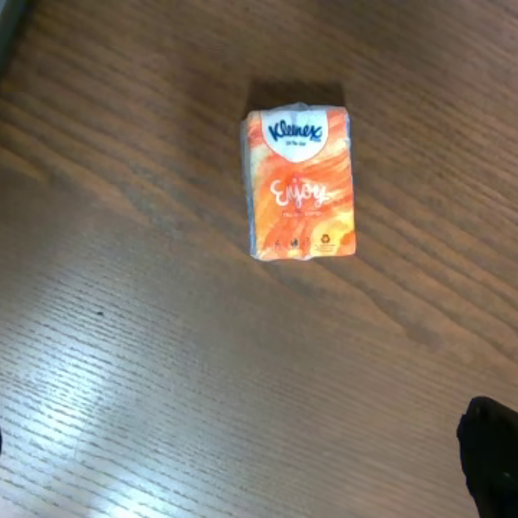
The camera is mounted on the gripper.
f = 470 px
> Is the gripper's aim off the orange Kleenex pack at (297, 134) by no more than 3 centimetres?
nope
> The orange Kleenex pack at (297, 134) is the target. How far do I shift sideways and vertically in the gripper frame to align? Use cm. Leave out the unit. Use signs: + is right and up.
[3.6, 2.7]
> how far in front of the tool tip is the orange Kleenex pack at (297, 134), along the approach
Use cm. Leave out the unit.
16.2
